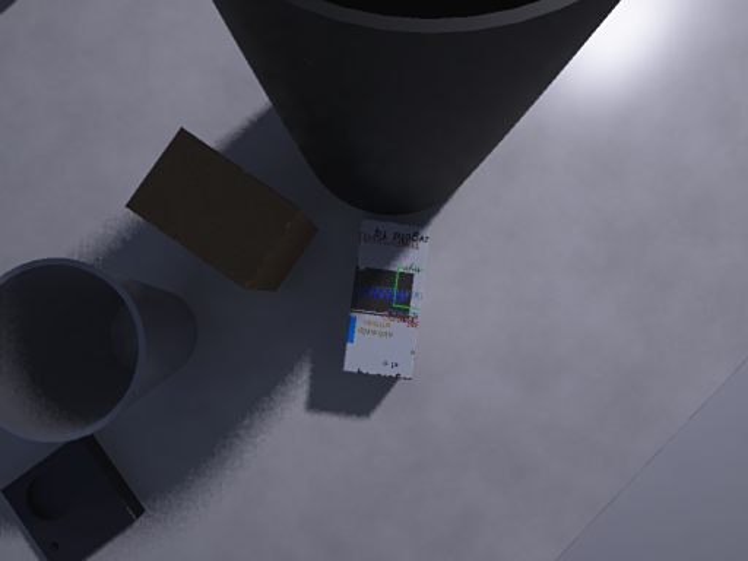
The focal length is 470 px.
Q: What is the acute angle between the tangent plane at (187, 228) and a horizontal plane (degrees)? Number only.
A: 0
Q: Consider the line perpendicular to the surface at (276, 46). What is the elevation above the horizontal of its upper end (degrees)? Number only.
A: 0
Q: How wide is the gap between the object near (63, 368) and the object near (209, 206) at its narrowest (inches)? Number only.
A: 1.1
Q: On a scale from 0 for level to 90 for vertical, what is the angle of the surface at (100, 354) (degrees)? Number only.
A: 82
